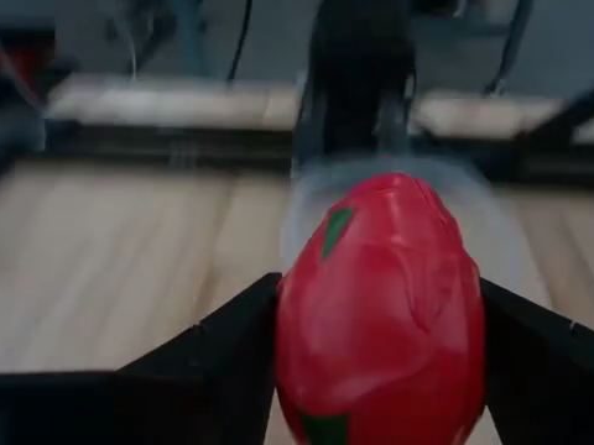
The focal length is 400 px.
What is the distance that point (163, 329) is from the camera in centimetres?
30.5

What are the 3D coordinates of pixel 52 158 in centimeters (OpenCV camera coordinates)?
(-26.3, -6.9, 45.8)

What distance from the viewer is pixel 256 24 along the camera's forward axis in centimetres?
301.5

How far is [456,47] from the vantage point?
2.482 meters

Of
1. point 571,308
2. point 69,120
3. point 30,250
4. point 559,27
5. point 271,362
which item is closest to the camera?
point 271,362

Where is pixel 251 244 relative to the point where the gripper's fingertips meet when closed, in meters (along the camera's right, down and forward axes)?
(-0.059, -0.001, 0.251)

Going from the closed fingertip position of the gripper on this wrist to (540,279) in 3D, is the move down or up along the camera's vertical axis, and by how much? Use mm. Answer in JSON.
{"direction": "down", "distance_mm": 27}

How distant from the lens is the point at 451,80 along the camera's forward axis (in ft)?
7.167

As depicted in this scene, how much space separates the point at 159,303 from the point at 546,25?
10.938 feet

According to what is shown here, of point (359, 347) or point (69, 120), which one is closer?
point (359, 347)

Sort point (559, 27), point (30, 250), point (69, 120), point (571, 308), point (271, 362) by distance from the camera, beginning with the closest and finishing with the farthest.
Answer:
point (271, 362), point (571, 308), point (30, 250), point (69, 120), point (559, 27)

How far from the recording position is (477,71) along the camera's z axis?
7.389ft

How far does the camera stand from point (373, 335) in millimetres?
73

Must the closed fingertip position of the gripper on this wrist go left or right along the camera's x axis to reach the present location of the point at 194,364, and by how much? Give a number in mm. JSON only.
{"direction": "left", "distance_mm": 36}

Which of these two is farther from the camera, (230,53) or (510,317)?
(230,53)

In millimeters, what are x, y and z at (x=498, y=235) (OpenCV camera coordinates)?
(181, 12, 345)

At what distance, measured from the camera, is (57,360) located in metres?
0.294

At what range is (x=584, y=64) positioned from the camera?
2249mm

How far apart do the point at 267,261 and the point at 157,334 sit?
10.1cm

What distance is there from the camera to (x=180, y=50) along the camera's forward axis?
2750 mm

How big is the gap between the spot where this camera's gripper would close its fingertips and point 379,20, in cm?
25.8

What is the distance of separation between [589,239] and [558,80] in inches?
91.36

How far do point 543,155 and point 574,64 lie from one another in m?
2.497

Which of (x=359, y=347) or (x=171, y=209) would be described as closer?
(x=359, y=347)

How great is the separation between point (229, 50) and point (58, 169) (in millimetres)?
2548

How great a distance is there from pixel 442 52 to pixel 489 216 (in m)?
2.440

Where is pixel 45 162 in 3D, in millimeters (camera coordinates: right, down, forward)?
(-273, -65, 462)
